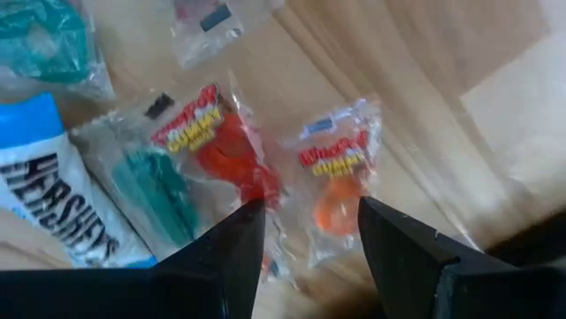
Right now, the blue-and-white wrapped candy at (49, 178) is 3.5 in from the gripper tips.
